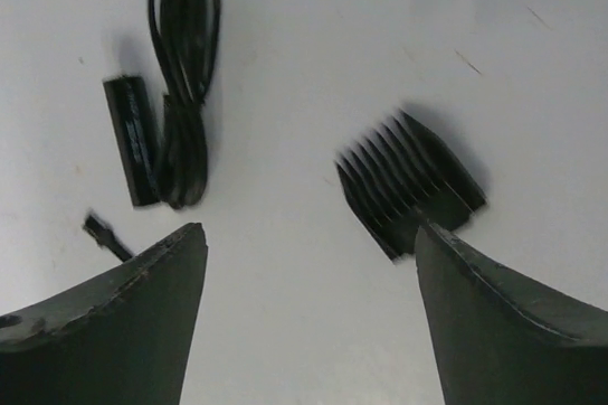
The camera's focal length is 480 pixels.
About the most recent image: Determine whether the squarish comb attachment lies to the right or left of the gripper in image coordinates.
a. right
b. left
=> a
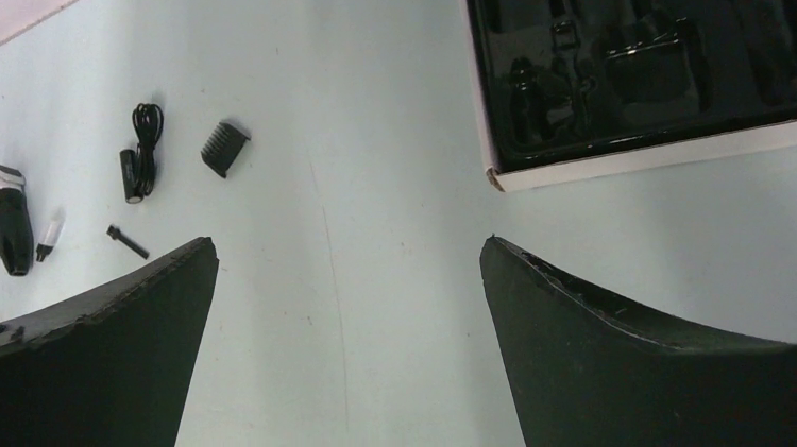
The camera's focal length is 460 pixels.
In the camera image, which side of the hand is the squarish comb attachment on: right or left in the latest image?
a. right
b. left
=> b
